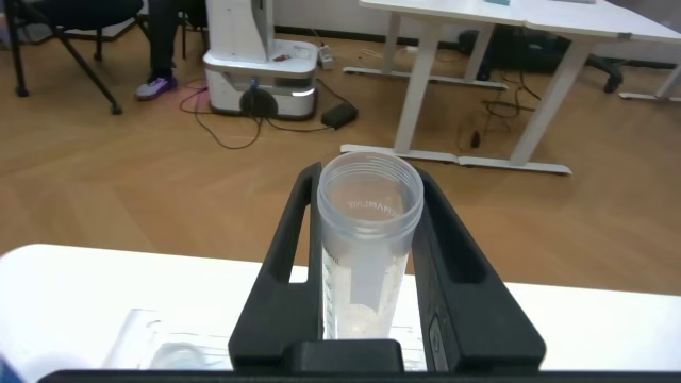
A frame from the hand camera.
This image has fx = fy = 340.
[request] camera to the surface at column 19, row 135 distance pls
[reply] The depth is 161.4 centimetres.
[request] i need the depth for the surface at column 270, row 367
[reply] Somewhere near 7.4 centimetres.
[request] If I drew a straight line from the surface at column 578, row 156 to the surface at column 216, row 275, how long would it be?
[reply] They're about 213.8 centimetres apart.
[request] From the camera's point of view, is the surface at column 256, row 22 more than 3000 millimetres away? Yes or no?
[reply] no
